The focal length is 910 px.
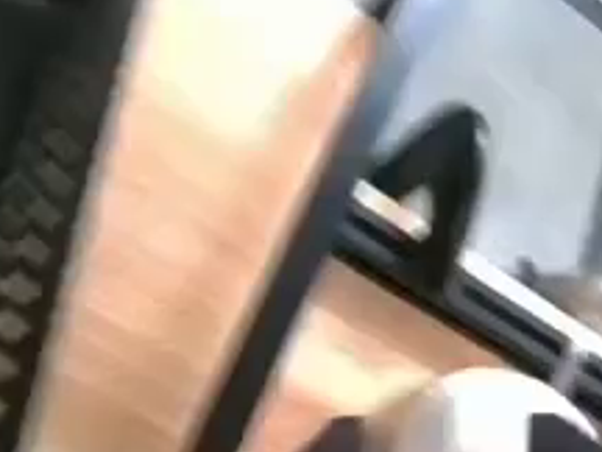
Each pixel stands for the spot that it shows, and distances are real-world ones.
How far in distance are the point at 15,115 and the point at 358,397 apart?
219mm

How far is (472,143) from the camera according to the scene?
1.358 ft

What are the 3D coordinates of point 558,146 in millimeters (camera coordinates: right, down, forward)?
(469, -143, 1628)

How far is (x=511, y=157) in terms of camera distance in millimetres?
1567

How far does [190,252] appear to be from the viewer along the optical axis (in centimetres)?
21.8

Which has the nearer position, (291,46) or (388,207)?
(291,46)

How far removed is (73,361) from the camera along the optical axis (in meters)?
0.197

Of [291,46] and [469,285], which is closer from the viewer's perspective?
[291,46]

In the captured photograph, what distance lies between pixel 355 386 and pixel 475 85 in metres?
1.283

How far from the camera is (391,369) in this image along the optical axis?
1.314 feet

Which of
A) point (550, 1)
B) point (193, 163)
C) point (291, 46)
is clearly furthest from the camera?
point (550, 1)

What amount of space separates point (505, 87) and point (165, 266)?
149.5cm

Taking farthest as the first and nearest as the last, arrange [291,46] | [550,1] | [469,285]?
[550,1] → [469,285] → [291,46]

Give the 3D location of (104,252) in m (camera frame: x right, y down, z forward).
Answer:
(-0.044, 0.006, 0.209)

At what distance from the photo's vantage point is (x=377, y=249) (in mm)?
411

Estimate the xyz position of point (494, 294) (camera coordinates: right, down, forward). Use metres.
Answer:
(0.087, 0.031, 0.399)

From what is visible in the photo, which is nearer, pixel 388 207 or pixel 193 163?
pixel 193 163

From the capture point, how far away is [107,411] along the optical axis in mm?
196

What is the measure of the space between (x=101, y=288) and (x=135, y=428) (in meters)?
0.032

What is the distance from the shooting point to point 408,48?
22.5cm

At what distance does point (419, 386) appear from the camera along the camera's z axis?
1.285 feet

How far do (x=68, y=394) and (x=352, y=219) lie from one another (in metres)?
0.239

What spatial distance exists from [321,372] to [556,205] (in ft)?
4.145
